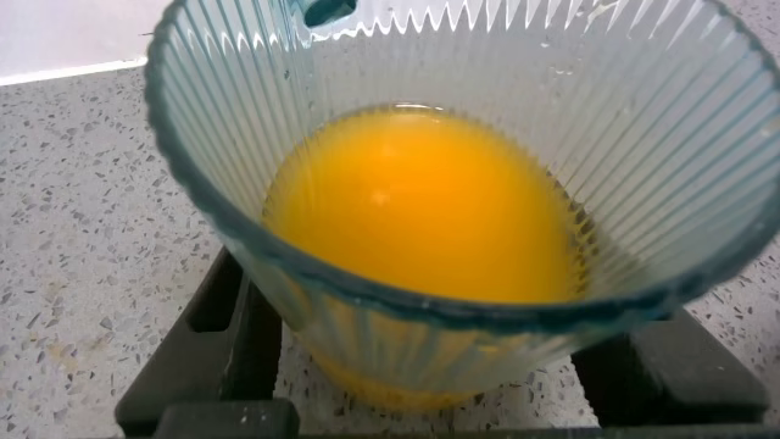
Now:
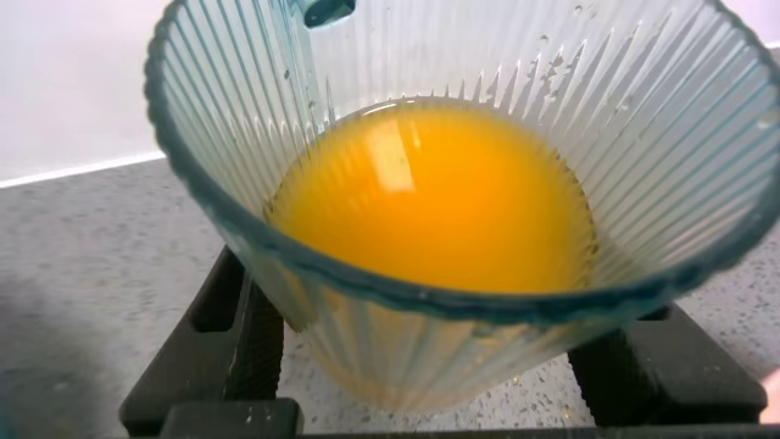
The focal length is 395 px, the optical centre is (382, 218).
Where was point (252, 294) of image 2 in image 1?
on the gripper
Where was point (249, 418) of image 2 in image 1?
on the gripper
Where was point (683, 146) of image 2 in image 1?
moved
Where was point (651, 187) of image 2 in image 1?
moved
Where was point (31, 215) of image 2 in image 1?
out of view
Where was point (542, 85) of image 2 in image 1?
moved
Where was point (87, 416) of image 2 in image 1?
out of view
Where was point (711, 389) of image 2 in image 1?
on the gripper
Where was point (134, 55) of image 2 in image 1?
out of view
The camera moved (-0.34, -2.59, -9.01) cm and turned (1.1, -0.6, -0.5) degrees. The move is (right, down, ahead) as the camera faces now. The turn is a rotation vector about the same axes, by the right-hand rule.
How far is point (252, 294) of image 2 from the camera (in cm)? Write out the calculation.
In image 1: it moves with the camera, so can't triangulate
Depth by eye: about 8.3 cm
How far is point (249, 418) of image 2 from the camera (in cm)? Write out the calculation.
In image 1: it moves with the camera, so can't triangulate
Depth by eye: about 5.9 cm
